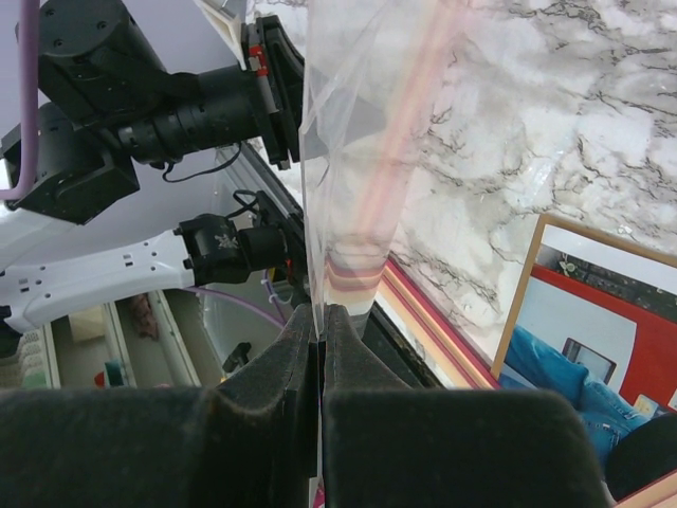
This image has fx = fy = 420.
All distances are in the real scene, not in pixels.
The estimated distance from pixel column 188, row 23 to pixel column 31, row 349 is 235 cm.
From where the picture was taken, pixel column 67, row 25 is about 24 cm away.
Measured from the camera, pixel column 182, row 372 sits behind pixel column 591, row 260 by 215 cm.
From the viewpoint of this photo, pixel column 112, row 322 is 245 cm away.
